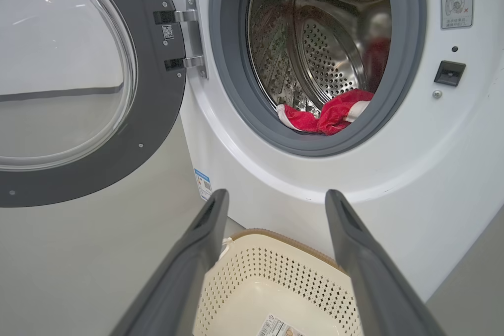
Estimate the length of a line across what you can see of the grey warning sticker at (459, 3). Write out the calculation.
True size ≈ 2.6 cm
Edges: (441, 3), (472, 3)
Size in the image = 472 − 441 = 31 px
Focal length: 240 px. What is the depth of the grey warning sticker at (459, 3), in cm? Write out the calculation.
Distance from the camera = focal length × true size / size in the image = 240 × 2.6 / 31 = 20.1 cm
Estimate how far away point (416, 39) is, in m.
0.247
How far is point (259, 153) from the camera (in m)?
0.501
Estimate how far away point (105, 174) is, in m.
0.450
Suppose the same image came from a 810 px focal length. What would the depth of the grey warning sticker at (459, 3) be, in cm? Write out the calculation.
Distance from the camera = focal length × true size / size in the image = 810 × 2.6 / 31 = 67.9 cm
